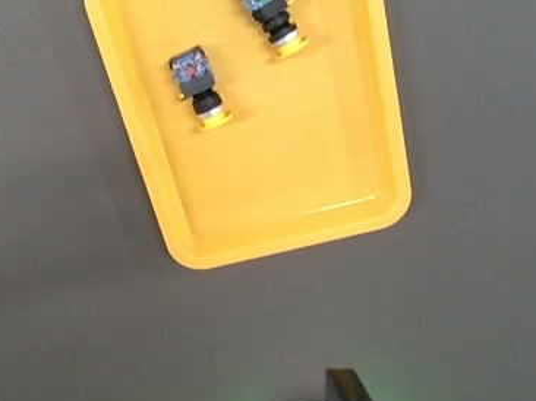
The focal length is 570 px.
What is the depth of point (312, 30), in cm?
55.1
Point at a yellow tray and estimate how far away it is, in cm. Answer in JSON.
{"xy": [306, 169], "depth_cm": 60.8}
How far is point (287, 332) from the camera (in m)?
0.69
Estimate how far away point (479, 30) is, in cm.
54.7
